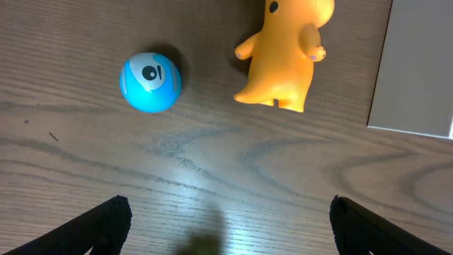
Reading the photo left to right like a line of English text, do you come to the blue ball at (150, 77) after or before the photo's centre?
Before.

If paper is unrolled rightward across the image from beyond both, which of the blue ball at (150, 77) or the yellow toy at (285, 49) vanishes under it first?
The blue ball.

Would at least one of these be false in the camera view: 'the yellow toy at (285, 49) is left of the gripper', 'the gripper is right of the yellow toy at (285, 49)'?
Yes.

